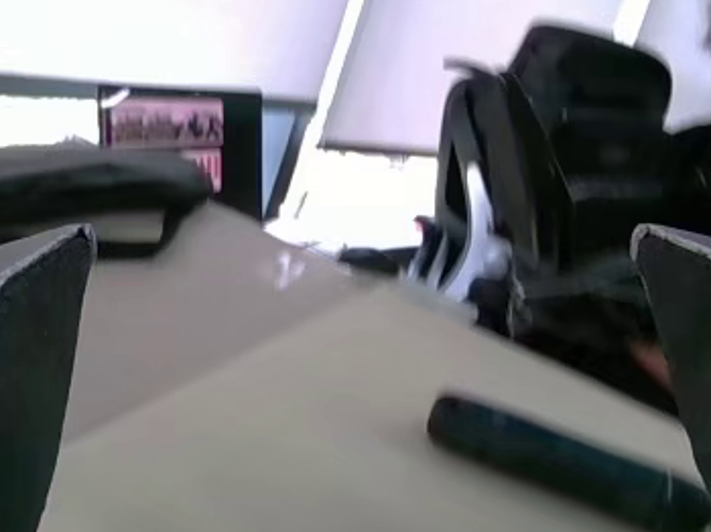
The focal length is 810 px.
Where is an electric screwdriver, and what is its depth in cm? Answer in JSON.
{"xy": [569, 463], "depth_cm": 47.0}
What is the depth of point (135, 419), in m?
0.419
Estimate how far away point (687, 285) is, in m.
0.090
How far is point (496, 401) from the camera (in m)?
0.559
